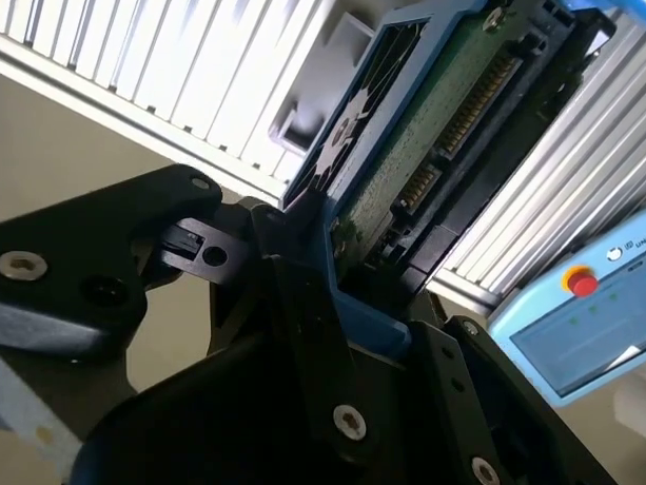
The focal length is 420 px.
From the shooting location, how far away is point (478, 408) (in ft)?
0.29

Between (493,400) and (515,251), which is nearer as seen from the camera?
(493,400)

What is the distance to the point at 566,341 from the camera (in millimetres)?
543

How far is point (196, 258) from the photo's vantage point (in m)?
0.11

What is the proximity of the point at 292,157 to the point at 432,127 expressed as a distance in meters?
0.35

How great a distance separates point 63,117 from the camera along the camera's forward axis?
3.973ft

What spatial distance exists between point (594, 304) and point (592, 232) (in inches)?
3.54

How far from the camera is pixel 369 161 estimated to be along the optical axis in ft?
0.42

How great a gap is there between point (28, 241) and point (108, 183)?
1409 millimetres

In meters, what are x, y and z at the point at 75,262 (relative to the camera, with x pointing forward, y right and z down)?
(0.071, -0.043, 0.003)

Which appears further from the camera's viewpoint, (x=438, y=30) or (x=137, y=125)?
(x=137, y=125)

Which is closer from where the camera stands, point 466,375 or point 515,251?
point 466,375

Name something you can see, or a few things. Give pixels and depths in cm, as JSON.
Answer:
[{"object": "teach pendant", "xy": [581, 317], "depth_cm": 52.7}, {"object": "disk", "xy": [448, 128], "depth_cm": 10.6}]

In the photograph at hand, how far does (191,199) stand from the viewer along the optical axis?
0.10 m

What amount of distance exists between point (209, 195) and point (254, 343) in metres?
0.04

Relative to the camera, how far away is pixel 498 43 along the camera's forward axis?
0.10 metres

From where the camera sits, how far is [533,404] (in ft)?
0.33

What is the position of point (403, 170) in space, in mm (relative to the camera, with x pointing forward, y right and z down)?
(115, 22, -20)
